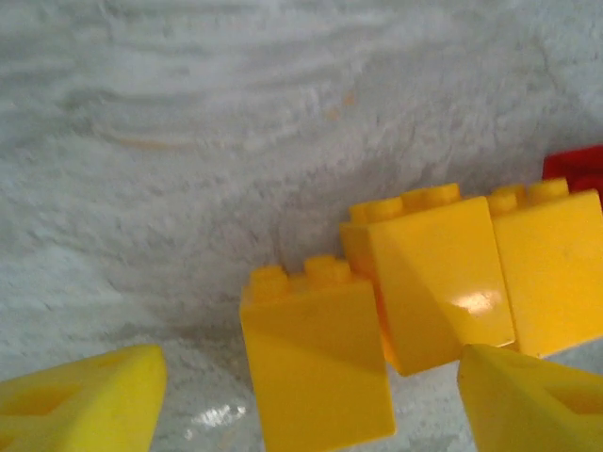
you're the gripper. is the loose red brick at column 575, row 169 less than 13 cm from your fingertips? Yes.
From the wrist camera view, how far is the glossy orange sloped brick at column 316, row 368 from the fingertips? That's about 0.6 cm.
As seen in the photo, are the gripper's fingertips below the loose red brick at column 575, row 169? Yes.
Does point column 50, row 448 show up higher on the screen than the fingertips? No.
